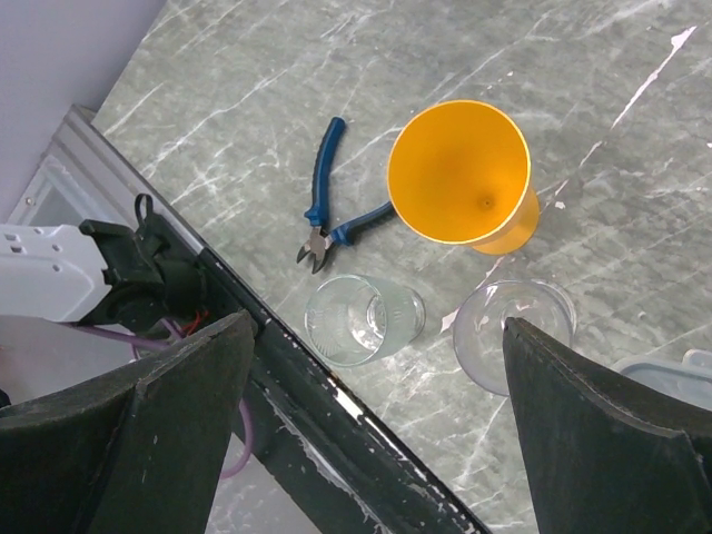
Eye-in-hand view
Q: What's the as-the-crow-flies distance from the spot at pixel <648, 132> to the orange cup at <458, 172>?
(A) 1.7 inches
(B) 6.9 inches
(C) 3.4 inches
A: (B) 6.9 inches
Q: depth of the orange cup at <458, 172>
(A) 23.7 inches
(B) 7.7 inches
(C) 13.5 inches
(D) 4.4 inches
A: (C) 13.5 inches
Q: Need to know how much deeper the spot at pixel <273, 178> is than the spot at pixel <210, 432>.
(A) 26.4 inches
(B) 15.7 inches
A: (B) 15.7 inches
